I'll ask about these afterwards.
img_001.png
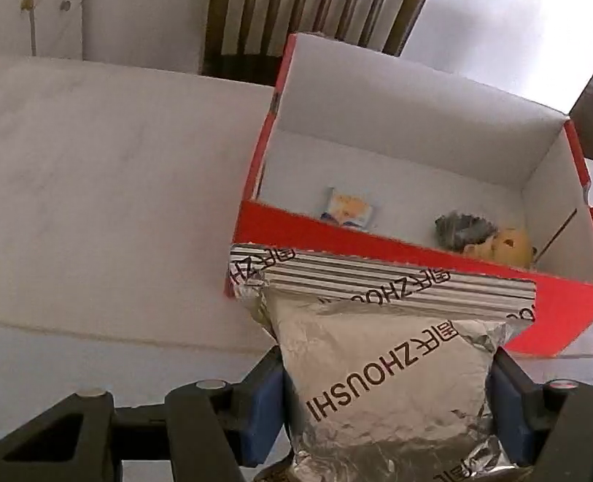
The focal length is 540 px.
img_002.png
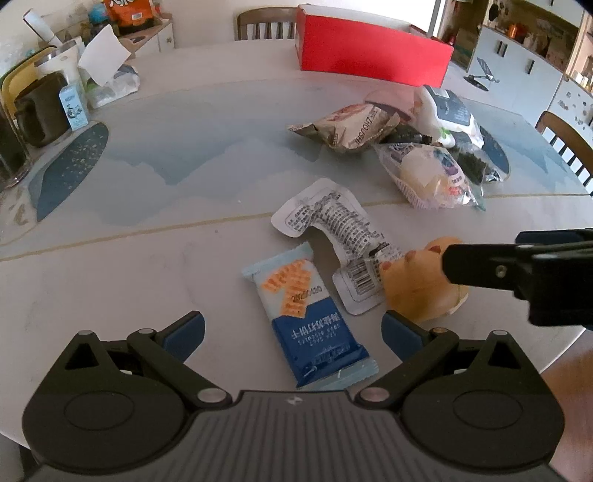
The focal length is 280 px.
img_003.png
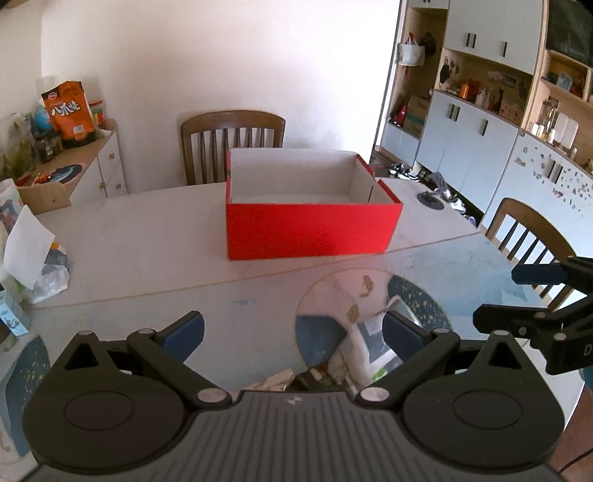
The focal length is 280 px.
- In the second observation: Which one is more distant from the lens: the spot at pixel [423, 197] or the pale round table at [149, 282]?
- That's the spot at pixel [423, 197].
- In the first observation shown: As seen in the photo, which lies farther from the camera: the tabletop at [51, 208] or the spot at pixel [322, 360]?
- Probably the tabletop at [51, 208].
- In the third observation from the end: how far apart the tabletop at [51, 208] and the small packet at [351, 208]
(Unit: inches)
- Best guess: 10.0 in.
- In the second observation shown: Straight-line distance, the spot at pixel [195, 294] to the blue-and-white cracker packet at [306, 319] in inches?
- Roughly 3.0 in.
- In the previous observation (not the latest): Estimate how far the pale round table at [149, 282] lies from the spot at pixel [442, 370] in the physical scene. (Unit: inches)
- They're about 7.2 in apart.
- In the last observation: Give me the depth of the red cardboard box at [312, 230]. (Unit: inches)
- Close to 16.5 in.
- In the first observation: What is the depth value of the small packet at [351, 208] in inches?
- About 18.3 in from the camera.
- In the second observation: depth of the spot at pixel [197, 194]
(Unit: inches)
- 9.0 in or so.
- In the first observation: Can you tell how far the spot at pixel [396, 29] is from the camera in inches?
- It's 43.2 in away.
